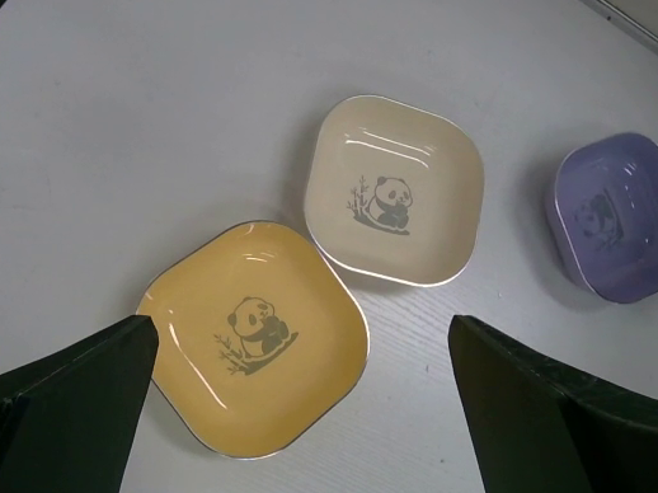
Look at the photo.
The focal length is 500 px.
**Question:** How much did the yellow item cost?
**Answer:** The photo doesn't show its price, so I can't tell.

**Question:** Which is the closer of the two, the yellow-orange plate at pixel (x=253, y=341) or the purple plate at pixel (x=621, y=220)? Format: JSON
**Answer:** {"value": "yellow-orange plate"}

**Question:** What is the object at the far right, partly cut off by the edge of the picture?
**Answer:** A purple dish with a panda drawing

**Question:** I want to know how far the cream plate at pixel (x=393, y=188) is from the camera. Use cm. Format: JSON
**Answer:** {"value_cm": 41.6}

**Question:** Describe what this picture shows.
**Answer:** Three rounded-square dishes with panda drawings, one yellow, one cream and one purple, sit on a pale surface, with two dark gripper fingers at the bottom of the view.

